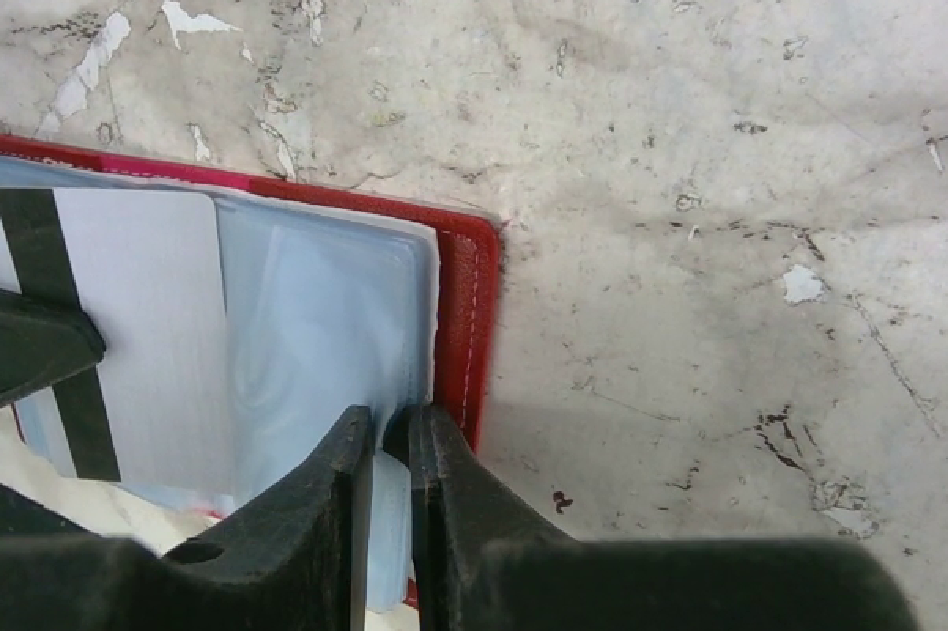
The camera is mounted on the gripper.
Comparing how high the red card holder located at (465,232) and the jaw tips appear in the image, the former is higher.
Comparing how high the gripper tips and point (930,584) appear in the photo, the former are higher.
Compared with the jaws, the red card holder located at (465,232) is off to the right.
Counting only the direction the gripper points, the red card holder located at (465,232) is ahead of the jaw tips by 0.7 in.
